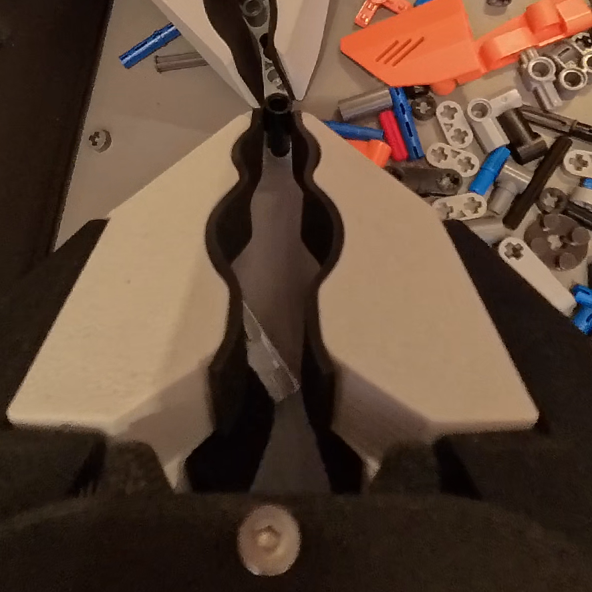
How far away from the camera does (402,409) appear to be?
7.0 cm

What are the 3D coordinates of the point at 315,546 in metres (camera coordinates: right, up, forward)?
(0.001, -0.022, 0.056)

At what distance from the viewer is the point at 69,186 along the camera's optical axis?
177mm

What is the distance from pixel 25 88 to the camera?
15.9 cm

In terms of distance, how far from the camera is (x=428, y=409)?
0.070 m

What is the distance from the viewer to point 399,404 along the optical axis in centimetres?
7.1

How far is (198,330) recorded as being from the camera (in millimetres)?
77

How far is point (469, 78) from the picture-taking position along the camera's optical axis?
149mm

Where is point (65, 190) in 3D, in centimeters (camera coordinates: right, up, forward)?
(-7.8, 3.6, 17.5)

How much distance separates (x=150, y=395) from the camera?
0.228 ft

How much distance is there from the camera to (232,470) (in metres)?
0.168

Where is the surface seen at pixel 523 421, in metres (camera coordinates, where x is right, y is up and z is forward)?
(0.027, -0.014, 0.070)
